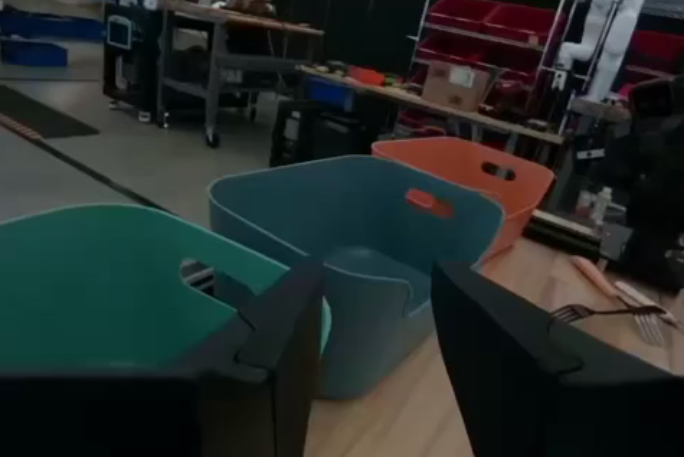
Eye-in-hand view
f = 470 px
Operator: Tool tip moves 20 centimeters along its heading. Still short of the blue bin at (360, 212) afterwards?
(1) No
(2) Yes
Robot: (2) Yes
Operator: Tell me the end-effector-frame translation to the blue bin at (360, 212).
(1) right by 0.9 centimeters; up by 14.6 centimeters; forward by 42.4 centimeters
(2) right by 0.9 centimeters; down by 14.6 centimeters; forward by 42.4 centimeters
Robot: (2) right by 0.9 centimeters; down by 14.6 centimeters; forward by 42.4 centimeters
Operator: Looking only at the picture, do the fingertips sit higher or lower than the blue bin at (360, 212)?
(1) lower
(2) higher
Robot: (1) lower
